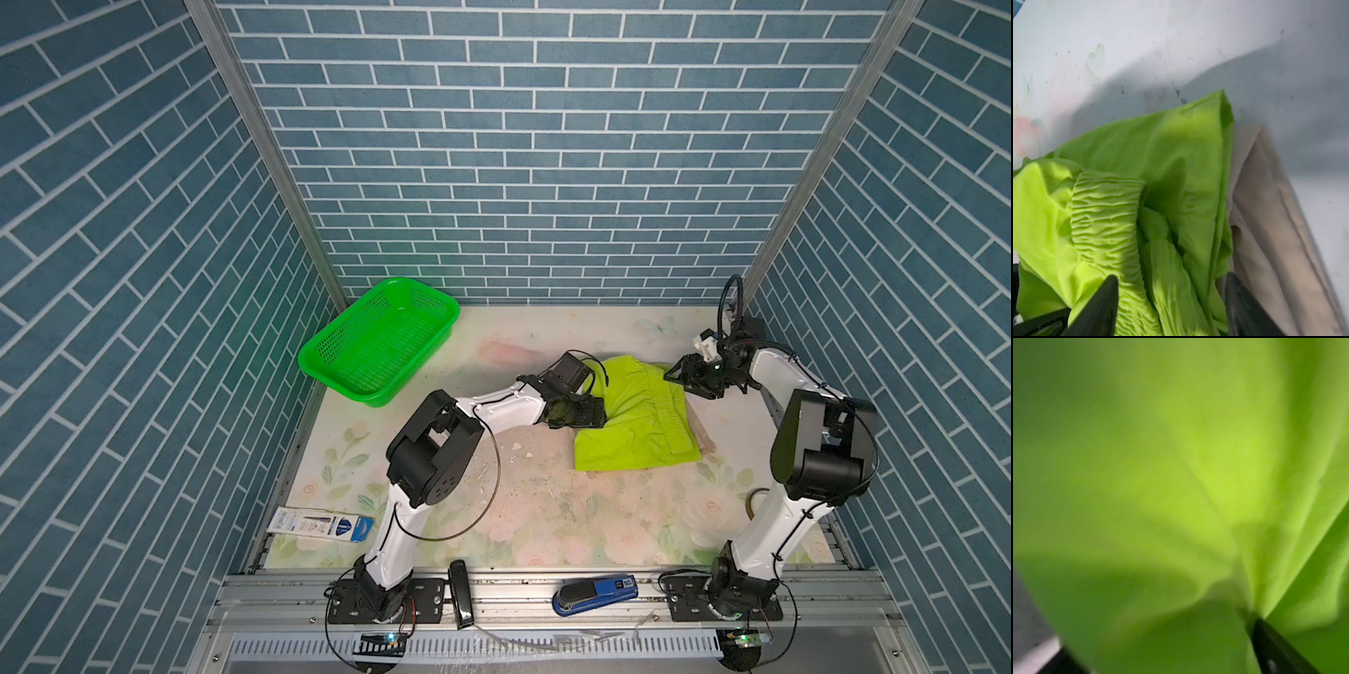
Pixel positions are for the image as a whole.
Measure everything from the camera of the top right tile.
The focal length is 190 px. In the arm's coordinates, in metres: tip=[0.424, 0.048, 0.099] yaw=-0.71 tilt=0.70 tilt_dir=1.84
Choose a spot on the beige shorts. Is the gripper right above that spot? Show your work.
Beige shorts: pixel (1270, 217)
Going straight down, the gripper lands at: (1187, 261)
Gap right in the image ≈ 0.037 m
Gap up in the image ≈ 0.017 m
Image right, in the arm's axes = (cos(yaw), sin(yaw)) = (cos(-0.71), sin(-0.71)) = (0.758, -0.652)
Image up, in the arm's axes = (-sin(yaw), cos(yaw)) = (0.652, 0.758)
Move = gap right × image right + gap up × image up = 0.037 × (0.758, -0.652) + 0.017 × (0.652, 0.758) = (0.039, -0.011) m
Goal = tip + move = (0.424, 0.048) + (0.039, -0.011) = (0.463, 0.037) m
Distance to move = √(0.039² + (-0.011)²) = 0.041 m
Lined up (within 0.02 m)? 0.041 ≥ 0.02, so no
